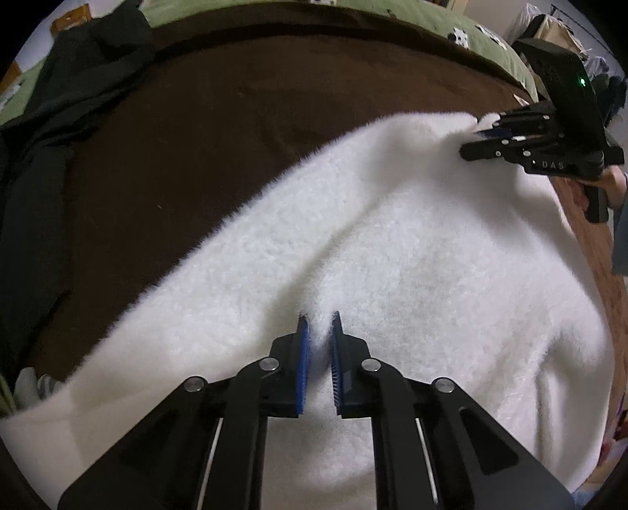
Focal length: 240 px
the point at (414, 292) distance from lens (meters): 0.13
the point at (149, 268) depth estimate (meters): 0.14
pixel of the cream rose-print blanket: not in frame
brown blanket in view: yes
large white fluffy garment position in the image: (412, 255)
